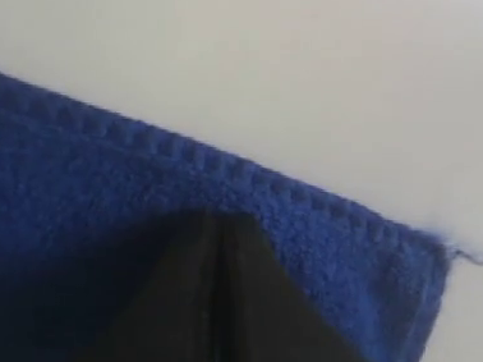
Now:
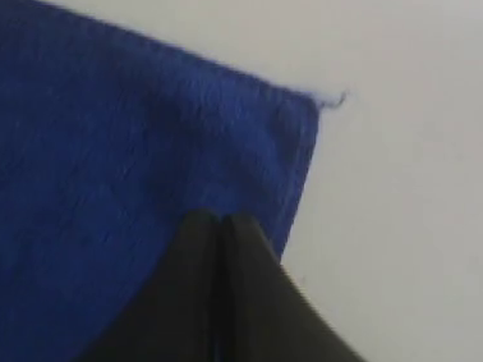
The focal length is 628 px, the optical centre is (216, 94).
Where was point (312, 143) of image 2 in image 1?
[436, 311]
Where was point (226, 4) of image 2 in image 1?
[327, 96]
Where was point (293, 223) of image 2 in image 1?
out of view
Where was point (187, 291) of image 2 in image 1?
on the gripper
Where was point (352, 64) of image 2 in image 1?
out of view
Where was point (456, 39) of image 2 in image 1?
out of view
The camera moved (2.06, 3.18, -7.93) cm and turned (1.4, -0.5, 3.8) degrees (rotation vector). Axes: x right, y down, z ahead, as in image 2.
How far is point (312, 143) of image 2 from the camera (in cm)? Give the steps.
Match in image 1: (436, 311)
Lens distortion: small
Without the rotation = (436, 311) rotated by (-1.4, 0.5, -3.8) degrees = (459, 314)
Shift in y = 314 − 143 = 171 px
Pixels from centre = 314 − 94 = 220 px
Depth = (focal length × move down − pixels from centre × move ahead) / shift = (628 × 3.18 − 220 × (-7.93)) / 171 = (1997.04 − (-1744.6)) / 171 = 3741.64 / 171 = 21.9 cm
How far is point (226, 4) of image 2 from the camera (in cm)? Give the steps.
Match in image 1: (327, 96)
Lens distortion: small
Without the rotation = (327, 96) rotated by (-1.4, 0.5, -3.8) degrees = (333, 104)
Shift in x = 333 − 226 = 107 px
Pixels from centre = 333 − 216 = 117 px
Depth = (focal length × move right − pixels from centre × move ahead) / shift = (628 × 2.06 − 117 × (-7.93)) / 107 = (1293.68 − (-927.81)) / 107 = 2221.49 / 107 = 20.8 cm
